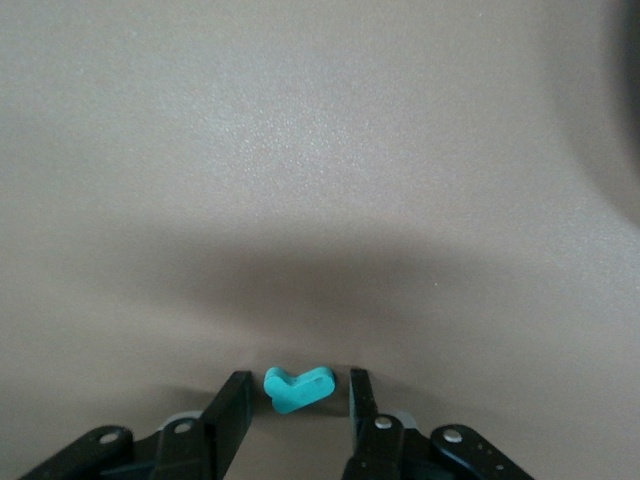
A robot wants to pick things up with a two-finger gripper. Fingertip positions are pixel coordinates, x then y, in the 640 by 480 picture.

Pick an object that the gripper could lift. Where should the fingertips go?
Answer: [[232, 395], [369, 371]]

